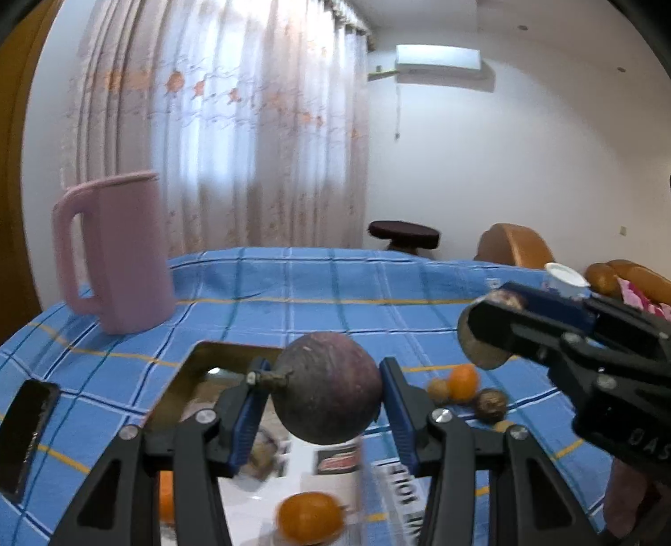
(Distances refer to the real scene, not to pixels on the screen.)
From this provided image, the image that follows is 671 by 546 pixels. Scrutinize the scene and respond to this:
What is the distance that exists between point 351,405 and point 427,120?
274.4 centimetres

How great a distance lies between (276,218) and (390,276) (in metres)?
1.128

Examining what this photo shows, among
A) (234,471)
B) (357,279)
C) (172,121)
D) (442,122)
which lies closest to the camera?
(234,471)

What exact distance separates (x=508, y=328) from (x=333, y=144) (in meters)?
2.159

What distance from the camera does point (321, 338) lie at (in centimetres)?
10.9

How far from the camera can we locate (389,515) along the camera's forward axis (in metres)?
0.124

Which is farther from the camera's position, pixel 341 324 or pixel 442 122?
pixel 442 122

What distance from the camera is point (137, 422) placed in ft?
0.546

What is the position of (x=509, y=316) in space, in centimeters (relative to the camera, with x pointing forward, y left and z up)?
(9.4, -7.2, -1.6)

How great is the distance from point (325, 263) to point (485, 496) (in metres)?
0.394

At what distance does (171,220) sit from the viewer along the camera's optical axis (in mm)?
905

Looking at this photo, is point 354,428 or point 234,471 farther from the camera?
point 354,428

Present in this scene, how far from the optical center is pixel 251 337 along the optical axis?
317mm

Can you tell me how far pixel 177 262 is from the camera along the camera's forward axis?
438 millimetres

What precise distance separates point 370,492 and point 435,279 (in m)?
0.375

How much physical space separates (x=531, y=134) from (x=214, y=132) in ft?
8.490

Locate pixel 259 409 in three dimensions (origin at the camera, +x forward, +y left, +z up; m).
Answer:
(0.091, 0.029, -0.052)

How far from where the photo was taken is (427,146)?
229.4 centimetres

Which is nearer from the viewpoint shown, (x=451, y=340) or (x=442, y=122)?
(x=451, y=340)

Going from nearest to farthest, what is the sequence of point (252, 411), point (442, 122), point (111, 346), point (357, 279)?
point (252, 411)
point (111, 346)
point (357, 279)
point (442, 122)

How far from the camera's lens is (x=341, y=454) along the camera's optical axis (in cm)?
17.4

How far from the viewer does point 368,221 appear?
8.815ft

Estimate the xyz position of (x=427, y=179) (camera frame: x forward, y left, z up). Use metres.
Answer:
(2.391, -0.881, 0.898)
